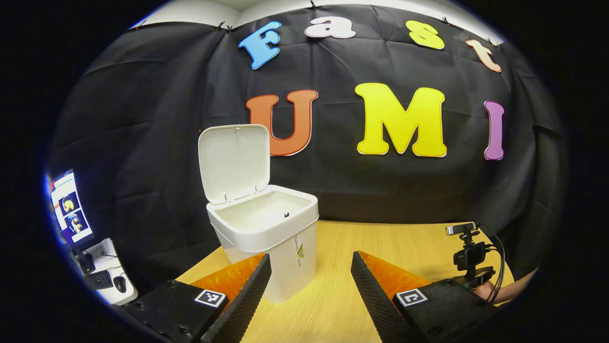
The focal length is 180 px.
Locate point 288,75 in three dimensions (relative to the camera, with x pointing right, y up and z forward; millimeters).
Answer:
(-73, 454, 627)

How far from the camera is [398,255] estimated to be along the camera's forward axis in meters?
0.445

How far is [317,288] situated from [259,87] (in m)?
0.859

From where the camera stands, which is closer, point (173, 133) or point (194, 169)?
point (173, 133)

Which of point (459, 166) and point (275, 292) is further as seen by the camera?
point (459, 166)

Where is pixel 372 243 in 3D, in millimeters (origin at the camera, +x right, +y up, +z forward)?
(242, -289, 542)

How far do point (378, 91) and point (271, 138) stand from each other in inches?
17.97

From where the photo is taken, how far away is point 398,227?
61.4cm

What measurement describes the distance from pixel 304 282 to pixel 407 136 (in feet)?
1.971

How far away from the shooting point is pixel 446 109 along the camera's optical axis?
0.445m

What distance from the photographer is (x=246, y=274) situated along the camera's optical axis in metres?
0.097

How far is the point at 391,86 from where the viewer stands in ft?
1.658

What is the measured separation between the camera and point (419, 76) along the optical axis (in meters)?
0.457

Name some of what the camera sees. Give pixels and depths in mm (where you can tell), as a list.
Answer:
- white desktop bin (289, 255): 284 mm
- wooden table (338, 315)
- monitor (71, 206)
- small white side desk (107, 293)

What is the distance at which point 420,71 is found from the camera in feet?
1.477

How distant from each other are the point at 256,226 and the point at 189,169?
529 mm

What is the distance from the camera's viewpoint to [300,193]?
39.6 centimetres

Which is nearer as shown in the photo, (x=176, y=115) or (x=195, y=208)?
(x=176, y=115)
